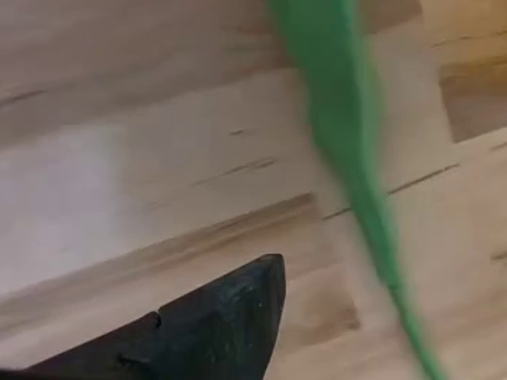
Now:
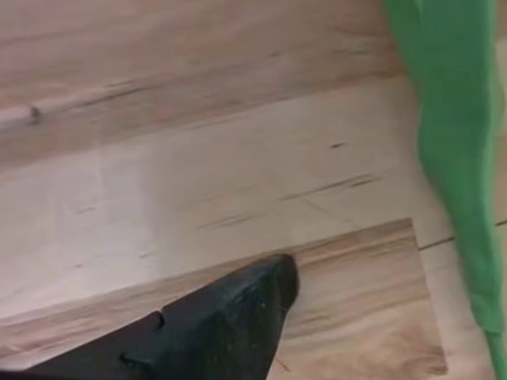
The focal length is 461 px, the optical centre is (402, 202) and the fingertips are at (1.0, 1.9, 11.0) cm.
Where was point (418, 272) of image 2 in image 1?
[323, 240]
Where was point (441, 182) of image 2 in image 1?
[335, 160]
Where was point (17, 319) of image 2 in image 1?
out of view
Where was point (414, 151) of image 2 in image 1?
[309, 133]
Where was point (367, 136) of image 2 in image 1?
[266, 123]
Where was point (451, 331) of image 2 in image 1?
[360, 291]
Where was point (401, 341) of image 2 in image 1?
[316, 303]
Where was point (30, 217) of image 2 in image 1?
out of view
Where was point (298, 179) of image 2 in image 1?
[207, 164]
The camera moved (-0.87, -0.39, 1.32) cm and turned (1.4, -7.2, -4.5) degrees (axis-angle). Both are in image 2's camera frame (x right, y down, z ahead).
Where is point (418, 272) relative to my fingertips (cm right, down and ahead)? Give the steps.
Match in image 1: (323, 240)
Lens distortion: small
Without the rotation = (323, 240) rotated by (-1.4, 7.2, 4.5) degrees = (378, 247)
Shift in x = 378 - 418 = -40 px
Pixels from centre = 378 - 402 = -24 px
Depth = (focal length × move right - pixels from centre × move ahead) / shift = (461 × (-0.87) - (-24) × 1.32) / (-40) = (-401.07 - (-31.68)) / (-40) = -369.39 / (-40) = 9.2 cm
Right of the camera = (x - centre x) × depth / focal length = (418 - 402) × 9.2 / 461 = 0.3 cm
Down from the camera = (y - centre y) × depth / focal length = (272 - 202) × 9.2 / 461 = 1.4 cm
From the fingertips = (right, down, depth) - fingertips = (0.3, 1.4, 9.2) - (1.0, 1.9, 11.0) = (-0.7, -0.5, -1.8) cm
Is that point where the fingertips would close? maybe
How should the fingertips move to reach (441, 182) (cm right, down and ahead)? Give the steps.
Match in image 1: (335, 160)
Lens distortion: small
Without the rotation = (335, 160) rotated by (-1.4, 7.2, 4.5) degrees = (396, 169)
Shift in x = 396 - 441 = -45 px
Pixels from centre = 396 - 402 = -6 px
Depth = (focal length × move right - pixels from centre × move ahead) / shift = (461 × (-0.87) - (-6) × 1.32) / (-45) = (-401.07 - (-7.92)) / (-45) = -393.15 / (-45) = 8.7 cm
Right of the camera = (x - centre x) × depth / focal length = (441 - 402) × 8.7 / 461 = 0.7 cm
Down from the camera = (y - centre y) × depth / focal length = (182 - 202) × 8.7 / 461 = -0.4 cm
From the fingertips = (right, down, depth) - fingertips = (0.7, -0.4, 8.7) - (1.0, 1.9, 11.0) = (-0.3, -2.3, -2.3) cm
Is that point where the fingertips would close? no
